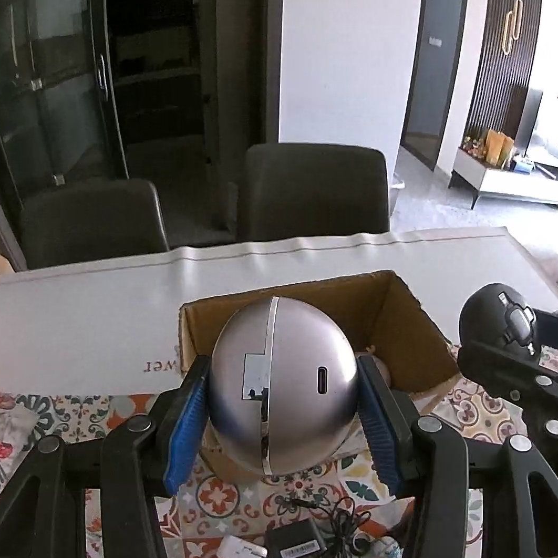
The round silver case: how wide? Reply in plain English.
Roughly 0.049 m.
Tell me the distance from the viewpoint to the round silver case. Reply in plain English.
Around 0.093 m.
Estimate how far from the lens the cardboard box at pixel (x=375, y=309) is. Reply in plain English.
I'd say 0.381 m.
